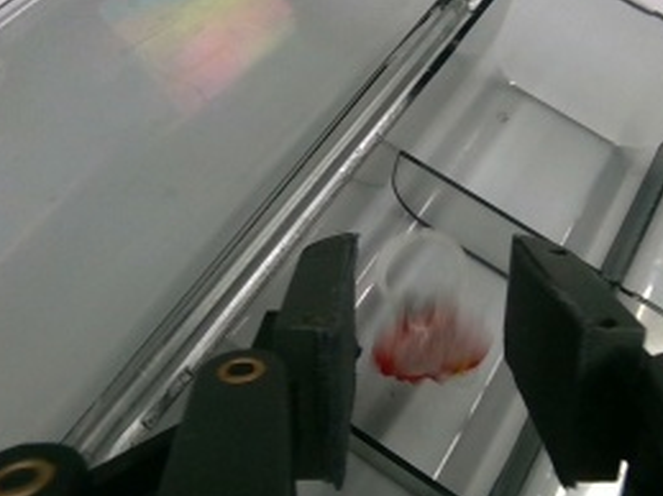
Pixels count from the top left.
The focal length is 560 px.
In camera coordinates, point x=282, y=62 has a depth of 6.9 inches.
The real-world distance between point x=597, y=141 and point x=282, y=62 is approximately 4.0 inches.
Of point x=620, y=412 and point x=597, y=141, the one farther from the camera is point x=597, y=141.
In this image, the depth of point x=208, y=85 is roughly 6.7 inches.
Point x=433, y=338 has a depth from the camera of 5.5 inches.
